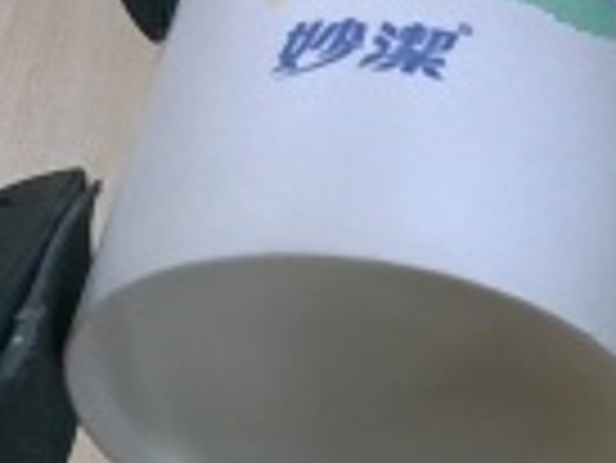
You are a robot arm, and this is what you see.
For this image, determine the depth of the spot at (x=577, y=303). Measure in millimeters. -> 68
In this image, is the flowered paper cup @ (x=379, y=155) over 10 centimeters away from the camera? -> No
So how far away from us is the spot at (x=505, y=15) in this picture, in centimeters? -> 7.7
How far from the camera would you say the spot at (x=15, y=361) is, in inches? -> 2.7
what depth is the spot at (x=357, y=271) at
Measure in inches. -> 2.6
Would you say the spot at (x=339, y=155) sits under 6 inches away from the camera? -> Yes
